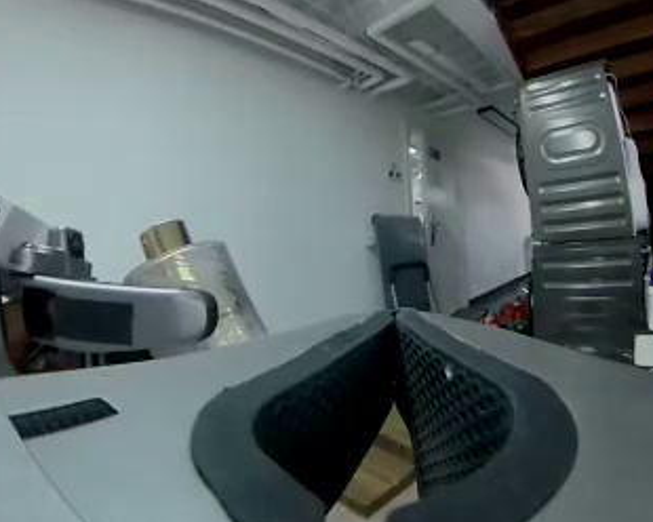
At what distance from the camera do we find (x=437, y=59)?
6.432 ft

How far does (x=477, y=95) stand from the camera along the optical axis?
2.591 metres

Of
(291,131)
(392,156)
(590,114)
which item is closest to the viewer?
(590,114)

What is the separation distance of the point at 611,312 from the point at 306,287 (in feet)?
5.728

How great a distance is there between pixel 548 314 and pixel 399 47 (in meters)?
1.932

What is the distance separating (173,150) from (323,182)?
1.039m

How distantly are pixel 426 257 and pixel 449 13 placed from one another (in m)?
1.989

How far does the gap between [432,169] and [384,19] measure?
173.6cm

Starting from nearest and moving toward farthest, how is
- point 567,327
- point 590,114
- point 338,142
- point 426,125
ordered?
point 590,114 → point 567,327 → point 338,142 → point 426,125

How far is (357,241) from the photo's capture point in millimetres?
2483

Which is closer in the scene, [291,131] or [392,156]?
[291,131]

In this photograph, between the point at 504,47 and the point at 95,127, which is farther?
the point at 504,47

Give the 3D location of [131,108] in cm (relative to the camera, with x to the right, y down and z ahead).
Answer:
(-108.0, -73.2, 148.3)

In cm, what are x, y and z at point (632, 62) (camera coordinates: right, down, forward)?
(203.1, -118.4, 120.2)

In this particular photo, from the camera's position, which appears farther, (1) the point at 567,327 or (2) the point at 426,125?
(2) the point at 426,125

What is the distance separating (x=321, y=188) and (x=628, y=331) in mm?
1999

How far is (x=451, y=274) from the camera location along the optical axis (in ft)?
10.588

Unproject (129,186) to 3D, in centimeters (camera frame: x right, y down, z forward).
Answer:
(-102.6, -32.4, 154.0)

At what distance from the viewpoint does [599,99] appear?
0.941m

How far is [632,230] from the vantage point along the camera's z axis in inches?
37.58

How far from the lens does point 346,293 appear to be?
2424 mm

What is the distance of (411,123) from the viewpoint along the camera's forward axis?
2.891 metres

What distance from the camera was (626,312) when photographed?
3.358 ft
